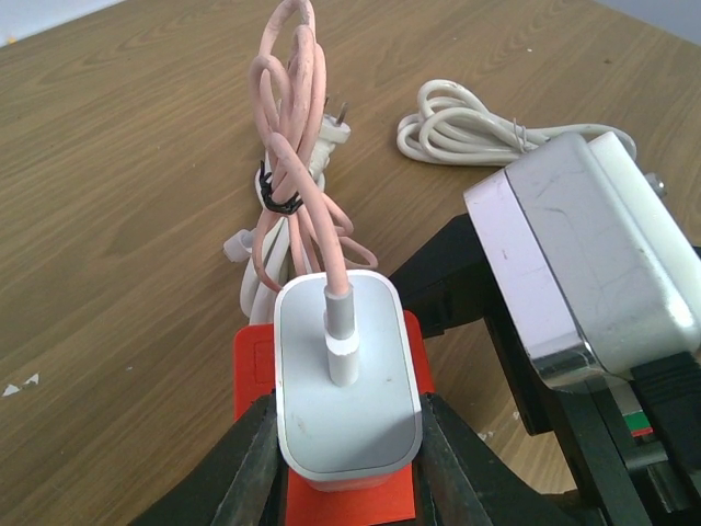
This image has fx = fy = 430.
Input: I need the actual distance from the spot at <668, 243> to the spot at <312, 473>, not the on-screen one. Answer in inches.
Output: The distance is about 2.8 in.
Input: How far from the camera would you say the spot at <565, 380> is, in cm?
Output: Approximately 7.3 cm.
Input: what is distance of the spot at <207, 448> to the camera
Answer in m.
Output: Roughly 0.198 m.
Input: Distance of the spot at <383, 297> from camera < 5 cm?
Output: no
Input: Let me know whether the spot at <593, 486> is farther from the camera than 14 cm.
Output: no
